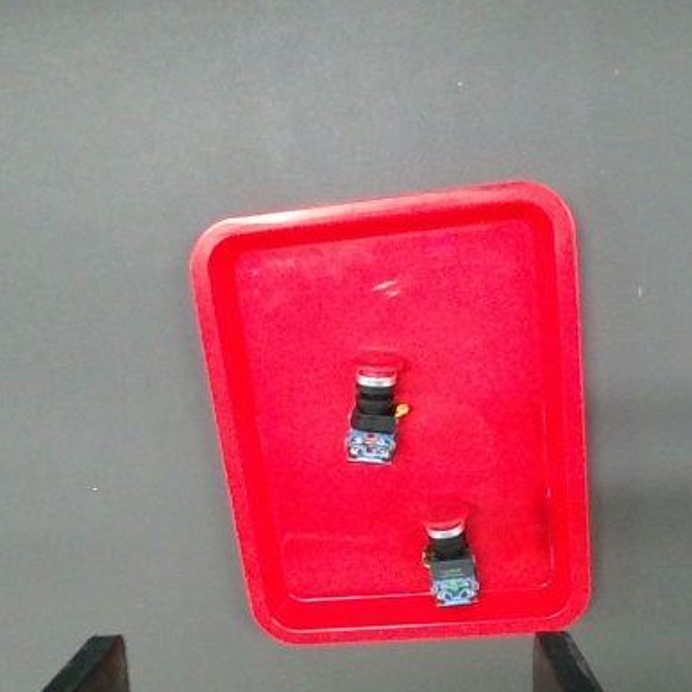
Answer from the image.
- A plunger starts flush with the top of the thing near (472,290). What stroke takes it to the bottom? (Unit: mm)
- roughly 21 mm
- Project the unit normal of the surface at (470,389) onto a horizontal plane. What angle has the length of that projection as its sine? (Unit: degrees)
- roughly 1°
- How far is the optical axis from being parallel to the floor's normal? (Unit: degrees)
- roughly 12°
